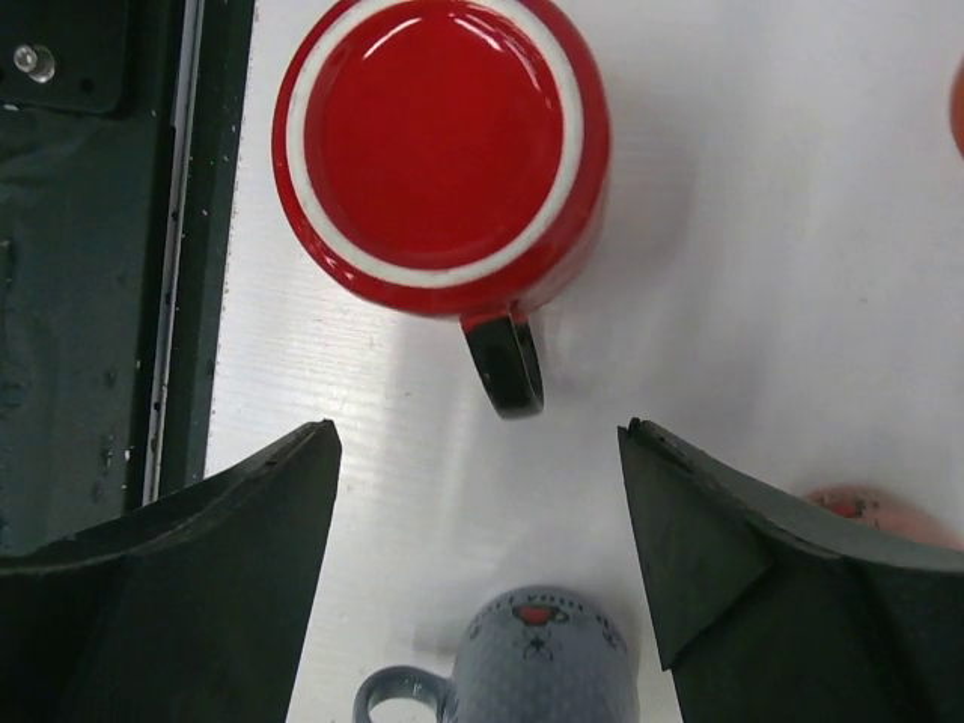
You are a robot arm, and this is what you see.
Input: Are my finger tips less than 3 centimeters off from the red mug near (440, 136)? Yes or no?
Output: no
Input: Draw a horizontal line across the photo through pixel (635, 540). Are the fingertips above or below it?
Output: above
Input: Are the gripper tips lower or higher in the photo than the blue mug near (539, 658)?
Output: higher
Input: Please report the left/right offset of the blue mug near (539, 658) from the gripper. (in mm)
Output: right: 19 millimeters
